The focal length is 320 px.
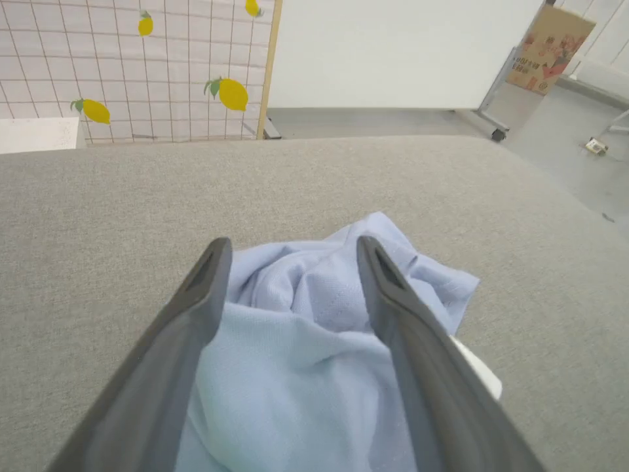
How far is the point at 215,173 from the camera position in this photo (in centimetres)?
32.2

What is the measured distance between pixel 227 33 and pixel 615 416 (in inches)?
34.36

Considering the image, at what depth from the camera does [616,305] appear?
35.0 centimetres

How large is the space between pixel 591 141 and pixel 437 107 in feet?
3.29

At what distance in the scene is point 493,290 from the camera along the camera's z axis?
0.30 metres

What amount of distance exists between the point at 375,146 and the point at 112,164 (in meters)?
0.34

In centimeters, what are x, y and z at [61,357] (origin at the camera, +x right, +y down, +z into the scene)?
(-14.3, 7.0, 16.7)

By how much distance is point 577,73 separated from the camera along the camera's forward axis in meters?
2.64

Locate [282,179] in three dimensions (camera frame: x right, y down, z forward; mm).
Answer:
(-35, -62, 343)

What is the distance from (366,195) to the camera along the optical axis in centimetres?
35.7

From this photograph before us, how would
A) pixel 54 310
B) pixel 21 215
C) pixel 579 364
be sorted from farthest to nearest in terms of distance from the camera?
pixel 579 364 → pixel 21 215 → pixel 54 310

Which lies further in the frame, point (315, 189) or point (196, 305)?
point (315, 189)

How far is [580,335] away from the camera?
29.9 centimetres

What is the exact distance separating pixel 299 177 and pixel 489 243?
21.4 cm

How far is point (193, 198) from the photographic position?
0.28 metres

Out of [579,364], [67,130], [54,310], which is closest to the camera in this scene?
[54,310]

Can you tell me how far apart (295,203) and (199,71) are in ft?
2.03

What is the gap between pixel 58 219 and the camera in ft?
0.75

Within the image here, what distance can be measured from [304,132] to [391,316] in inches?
45.08

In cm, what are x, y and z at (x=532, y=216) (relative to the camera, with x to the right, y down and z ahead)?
(27.7, -2.5, 43.0)

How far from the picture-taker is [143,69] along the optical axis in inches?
26.66

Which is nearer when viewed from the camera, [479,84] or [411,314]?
[411,314]

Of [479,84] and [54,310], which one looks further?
[479,84]
